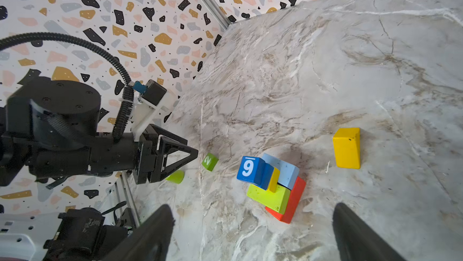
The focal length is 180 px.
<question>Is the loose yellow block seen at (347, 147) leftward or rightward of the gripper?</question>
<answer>Right.</answer>
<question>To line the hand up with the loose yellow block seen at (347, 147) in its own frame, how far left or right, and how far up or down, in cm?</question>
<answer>12.9 cm to the right, 6.3 cm down.</answer>
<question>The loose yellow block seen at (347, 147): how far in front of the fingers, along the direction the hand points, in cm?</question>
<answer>Approx. 13.1 cm.</answer>
